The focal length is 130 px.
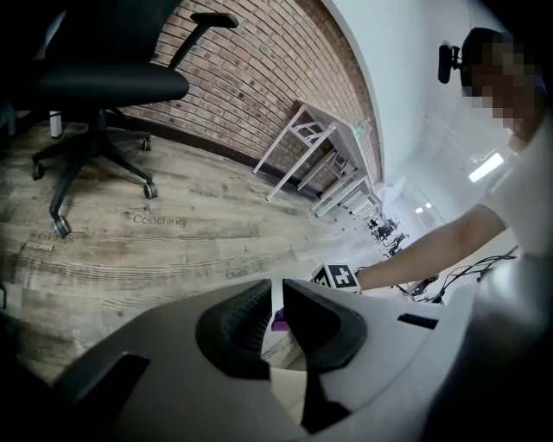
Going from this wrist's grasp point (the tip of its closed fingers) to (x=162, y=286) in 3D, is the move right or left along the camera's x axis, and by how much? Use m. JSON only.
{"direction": "left", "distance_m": 0.354}

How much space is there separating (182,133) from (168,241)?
79.6 cm

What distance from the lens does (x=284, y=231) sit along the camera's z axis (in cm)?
90.2

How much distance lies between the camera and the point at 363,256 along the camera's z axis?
6.012ft

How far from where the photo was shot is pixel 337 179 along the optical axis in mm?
2023

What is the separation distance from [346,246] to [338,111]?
1595 millimetres

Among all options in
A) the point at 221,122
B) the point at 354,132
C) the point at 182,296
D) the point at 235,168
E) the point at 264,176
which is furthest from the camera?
the point at 264,176

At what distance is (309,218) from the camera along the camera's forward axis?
133.7 centimetres

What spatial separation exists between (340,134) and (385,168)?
7.842 feet

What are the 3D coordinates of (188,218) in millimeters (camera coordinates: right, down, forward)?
(-377, 12, 500)

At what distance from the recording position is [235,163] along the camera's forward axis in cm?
107.0

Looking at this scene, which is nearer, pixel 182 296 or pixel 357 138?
pixel 182 296

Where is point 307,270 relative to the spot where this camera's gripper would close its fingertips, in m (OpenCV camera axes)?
(0.182, 0.294, 0.676)

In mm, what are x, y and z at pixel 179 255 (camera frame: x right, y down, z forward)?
(-343, 140, 387)

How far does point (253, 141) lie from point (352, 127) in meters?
0.77

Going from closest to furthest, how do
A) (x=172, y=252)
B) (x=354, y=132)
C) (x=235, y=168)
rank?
(x=172, y=252)
(x=354, y=132)
(x=235, y=168)

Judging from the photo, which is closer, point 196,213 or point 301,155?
point 196,213

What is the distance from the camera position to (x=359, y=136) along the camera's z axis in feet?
3.08

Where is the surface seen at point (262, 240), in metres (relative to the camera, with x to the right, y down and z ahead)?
(-0.082, 0.134, 0.710)

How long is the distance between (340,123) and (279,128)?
1.891ft

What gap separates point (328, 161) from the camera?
141.5 centimetres

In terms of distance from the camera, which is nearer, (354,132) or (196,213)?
(196,213)

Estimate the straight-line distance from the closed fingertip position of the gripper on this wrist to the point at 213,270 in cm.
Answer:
43.8

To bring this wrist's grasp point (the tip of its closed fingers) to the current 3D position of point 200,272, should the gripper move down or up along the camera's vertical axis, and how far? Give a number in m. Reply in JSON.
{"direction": "down", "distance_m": 0.146}

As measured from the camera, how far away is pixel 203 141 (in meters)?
0.83

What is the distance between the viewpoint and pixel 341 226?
2041mm

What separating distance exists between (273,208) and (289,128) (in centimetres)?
64.0
